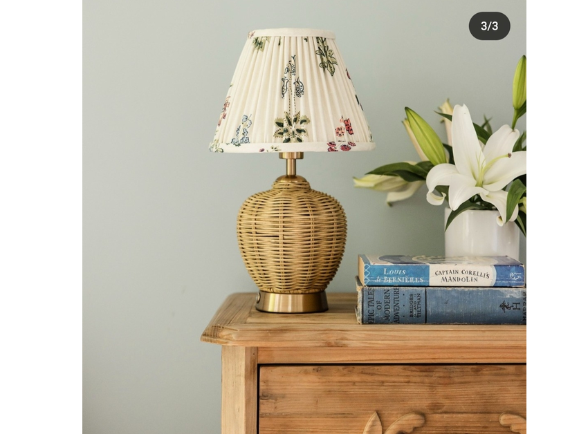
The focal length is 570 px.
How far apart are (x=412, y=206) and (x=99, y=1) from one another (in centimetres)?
78

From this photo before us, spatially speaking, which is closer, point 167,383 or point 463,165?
point 463,165

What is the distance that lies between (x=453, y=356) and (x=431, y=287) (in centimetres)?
10

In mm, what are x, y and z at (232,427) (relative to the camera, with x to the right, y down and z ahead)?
(-83, 305, 823)

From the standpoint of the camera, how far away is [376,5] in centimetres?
116

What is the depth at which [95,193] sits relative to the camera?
47.4 inches

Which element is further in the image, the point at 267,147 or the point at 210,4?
the point at 210,4

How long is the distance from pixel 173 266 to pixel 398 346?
57 centimetres

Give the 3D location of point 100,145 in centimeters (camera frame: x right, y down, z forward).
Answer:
(-39, -15, 120)

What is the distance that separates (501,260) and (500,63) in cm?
48

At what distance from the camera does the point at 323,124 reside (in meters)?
0.85

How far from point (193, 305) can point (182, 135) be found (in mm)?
360

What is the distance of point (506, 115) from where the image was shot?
46.1 inches

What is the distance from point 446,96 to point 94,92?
73 centimetres

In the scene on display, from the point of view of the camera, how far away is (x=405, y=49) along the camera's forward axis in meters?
1.16

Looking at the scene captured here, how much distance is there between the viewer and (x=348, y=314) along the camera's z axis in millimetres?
917

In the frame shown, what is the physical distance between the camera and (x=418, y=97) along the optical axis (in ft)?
3.85

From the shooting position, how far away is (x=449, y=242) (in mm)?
1022

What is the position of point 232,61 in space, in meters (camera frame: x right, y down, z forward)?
(-0.12, -0.32, 1.18)

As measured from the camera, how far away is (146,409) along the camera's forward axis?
122 centimetres

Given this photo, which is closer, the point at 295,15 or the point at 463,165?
the point at 463,165
